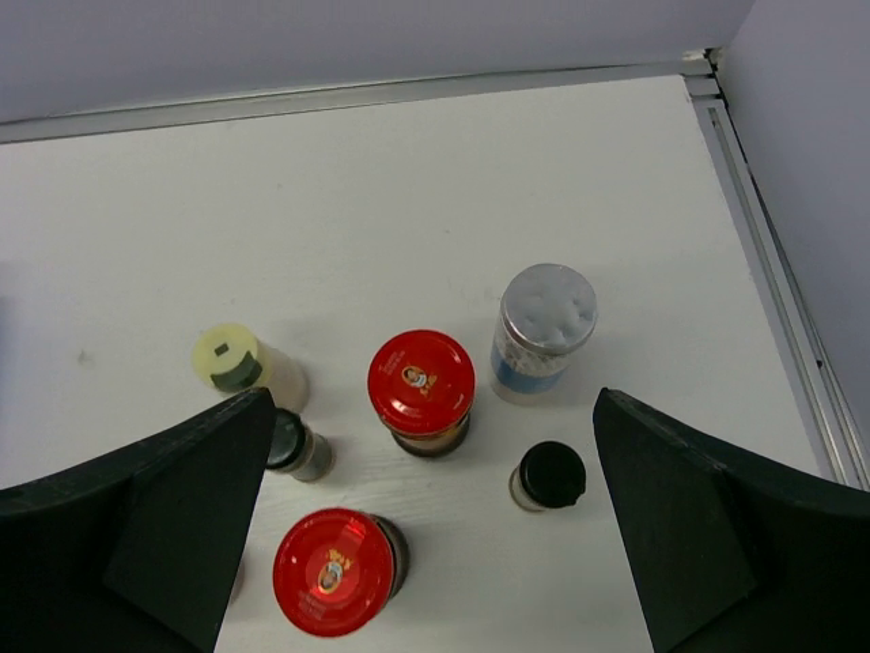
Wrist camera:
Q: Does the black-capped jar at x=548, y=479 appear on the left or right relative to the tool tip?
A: right
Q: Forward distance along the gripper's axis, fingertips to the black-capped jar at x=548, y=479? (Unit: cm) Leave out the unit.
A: 6.3
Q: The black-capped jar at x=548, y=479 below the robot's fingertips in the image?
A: yes
